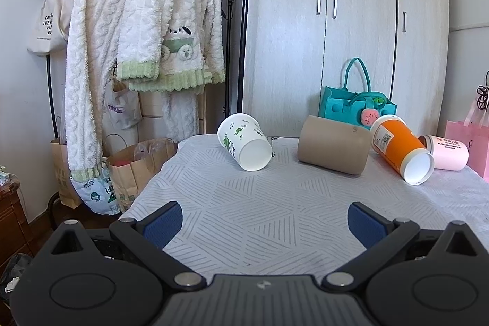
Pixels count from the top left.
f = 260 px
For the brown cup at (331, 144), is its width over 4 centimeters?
yes

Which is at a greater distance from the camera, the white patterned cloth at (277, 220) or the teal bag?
the teal bag

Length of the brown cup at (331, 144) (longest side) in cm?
10.3 centimeters

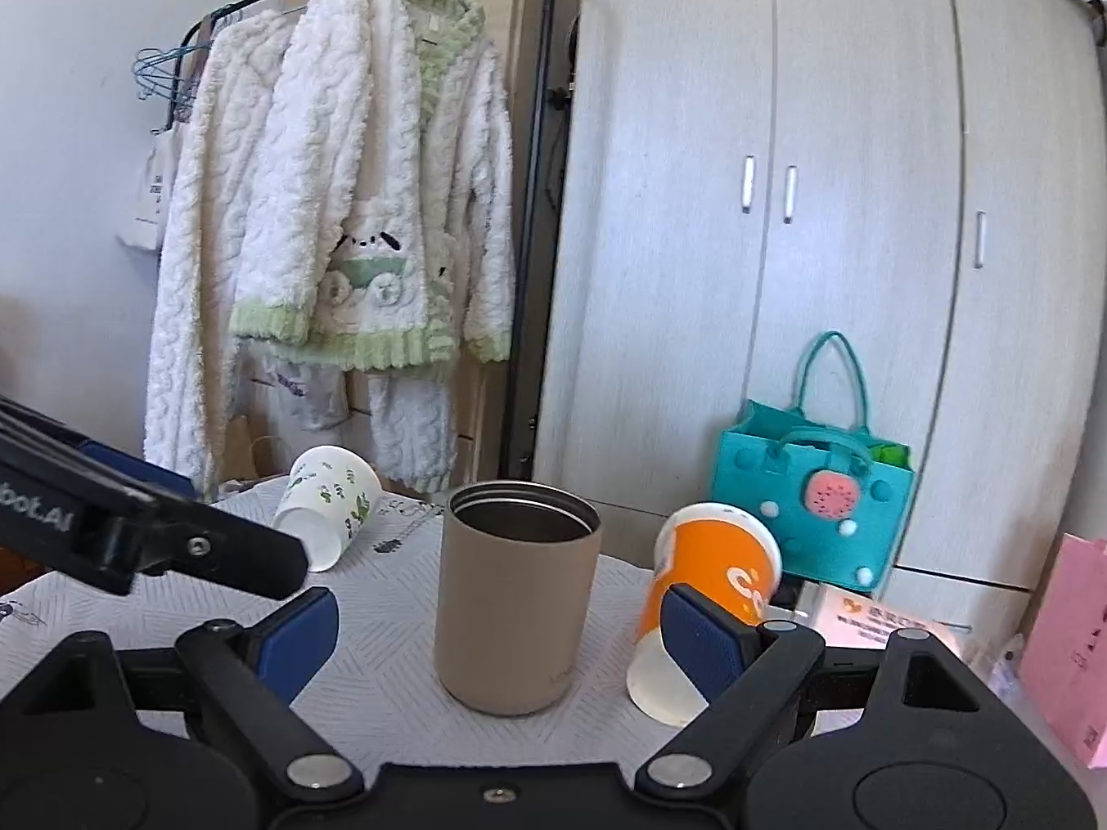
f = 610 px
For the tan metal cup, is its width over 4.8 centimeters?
yes

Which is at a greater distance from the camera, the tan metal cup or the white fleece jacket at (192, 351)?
the white fleece jacket

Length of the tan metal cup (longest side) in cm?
11.8 centimeters

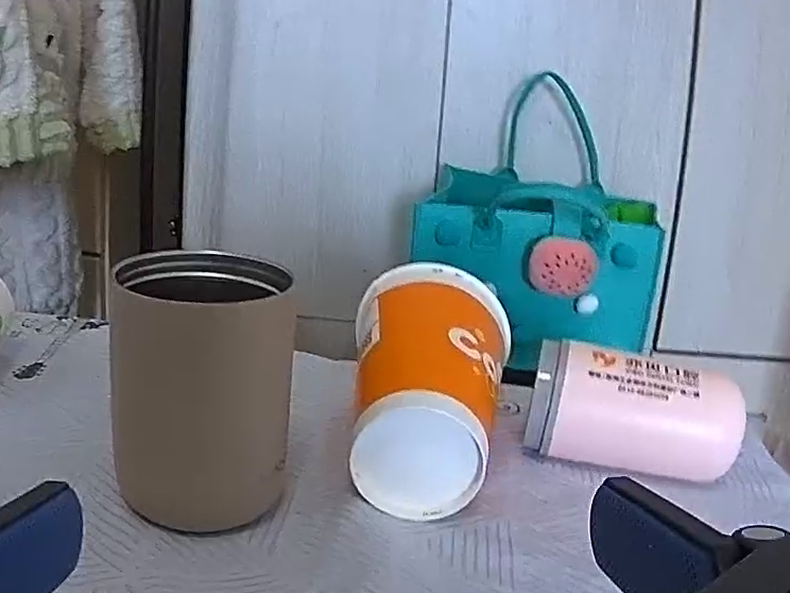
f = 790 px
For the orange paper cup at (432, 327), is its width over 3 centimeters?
yes

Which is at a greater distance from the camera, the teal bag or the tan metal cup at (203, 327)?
the teal bag

